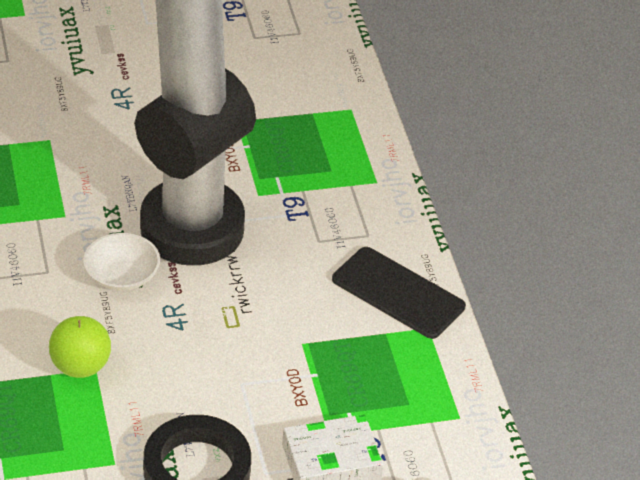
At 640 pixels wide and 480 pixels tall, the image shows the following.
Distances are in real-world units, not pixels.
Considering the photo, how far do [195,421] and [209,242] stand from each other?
260 mm

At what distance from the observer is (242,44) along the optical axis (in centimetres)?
274.2

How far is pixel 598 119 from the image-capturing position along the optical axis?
371.8 centimetres

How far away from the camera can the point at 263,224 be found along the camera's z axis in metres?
2.508

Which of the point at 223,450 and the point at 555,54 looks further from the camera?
the point at 555,54

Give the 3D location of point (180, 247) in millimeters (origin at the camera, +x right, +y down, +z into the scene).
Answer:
(-160, 9, 2427)

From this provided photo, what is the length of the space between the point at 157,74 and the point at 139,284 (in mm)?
395

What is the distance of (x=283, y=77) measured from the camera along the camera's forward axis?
2.700 m

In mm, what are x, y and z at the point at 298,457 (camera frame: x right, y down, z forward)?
(-23, 228, 2222)

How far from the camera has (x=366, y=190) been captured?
2.561 m

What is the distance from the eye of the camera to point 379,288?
2.434 m

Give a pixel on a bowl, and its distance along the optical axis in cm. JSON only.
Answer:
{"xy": [121, 261], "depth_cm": 244.4}

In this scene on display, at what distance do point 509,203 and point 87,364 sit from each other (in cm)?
140.3

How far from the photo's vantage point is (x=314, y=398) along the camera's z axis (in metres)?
2.320

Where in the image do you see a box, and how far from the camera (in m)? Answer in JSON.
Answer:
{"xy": [333, 450], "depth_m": 2.231}

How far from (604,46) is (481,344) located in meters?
1.580

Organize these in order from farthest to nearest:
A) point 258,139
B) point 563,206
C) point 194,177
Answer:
point 563,206 → point 258,139 → point 194,177

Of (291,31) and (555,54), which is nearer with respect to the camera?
(291,31)

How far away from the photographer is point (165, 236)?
243.3cm
